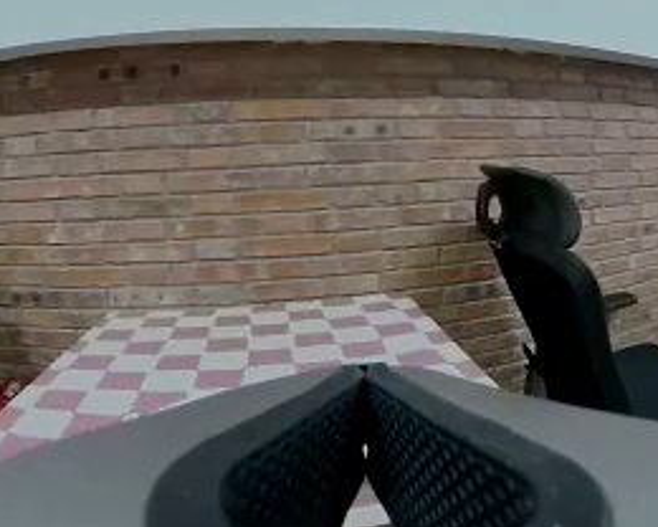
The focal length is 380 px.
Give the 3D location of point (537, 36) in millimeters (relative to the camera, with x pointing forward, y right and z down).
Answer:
(804, 557, -584)

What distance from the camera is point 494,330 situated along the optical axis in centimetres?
113.3

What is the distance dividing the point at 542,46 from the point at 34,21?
4.321 feet

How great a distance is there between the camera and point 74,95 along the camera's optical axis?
84.3 centimetres

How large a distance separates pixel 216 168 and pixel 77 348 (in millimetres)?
526

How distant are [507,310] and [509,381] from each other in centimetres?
25.7

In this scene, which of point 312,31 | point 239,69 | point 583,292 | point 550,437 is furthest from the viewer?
point 239,69

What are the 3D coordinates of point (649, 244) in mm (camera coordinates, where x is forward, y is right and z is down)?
(1155, 1176, -17)

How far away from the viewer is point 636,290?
3.904ft

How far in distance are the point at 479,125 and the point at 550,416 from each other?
106.1cm

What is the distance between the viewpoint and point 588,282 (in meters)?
0.551

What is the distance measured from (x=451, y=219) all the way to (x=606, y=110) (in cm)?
68.4

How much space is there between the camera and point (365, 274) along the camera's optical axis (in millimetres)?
1040

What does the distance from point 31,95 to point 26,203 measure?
0.962 feet

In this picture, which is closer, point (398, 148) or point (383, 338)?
point (383, 338)

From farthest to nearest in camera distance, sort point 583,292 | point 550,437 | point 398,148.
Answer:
point 398,148 → point 583,292 → point 550,437

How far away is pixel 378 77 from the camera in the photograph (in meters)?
0.914

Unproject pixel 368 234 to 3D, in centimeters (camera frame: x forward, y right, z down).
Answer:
(101.4, 10.4, -7.6)

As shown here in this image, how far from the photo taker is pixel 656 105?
3.380 feet

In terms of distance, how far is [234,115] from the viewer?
2.960 feet

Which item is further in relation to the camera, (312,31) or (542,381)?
(542,381)

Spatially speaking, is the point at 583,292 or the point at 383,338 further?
the point at 383,338

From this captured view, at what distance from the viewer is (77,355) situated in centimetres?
73.6
